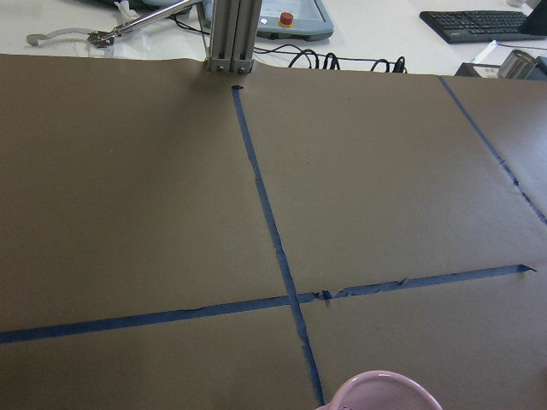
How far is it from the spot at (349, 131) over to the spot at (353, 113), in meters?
0.048 m
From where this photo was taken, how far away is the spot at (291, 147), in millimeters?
541 mm
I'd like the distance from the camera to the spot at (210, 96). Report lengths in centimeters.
57.0 cm
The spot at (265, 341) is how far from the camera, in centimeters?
37.3 cm
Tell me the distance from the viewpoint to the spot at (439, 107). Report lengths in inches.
26.7 in
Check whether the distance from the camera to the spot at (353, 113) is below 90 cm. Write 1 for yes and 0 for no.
1
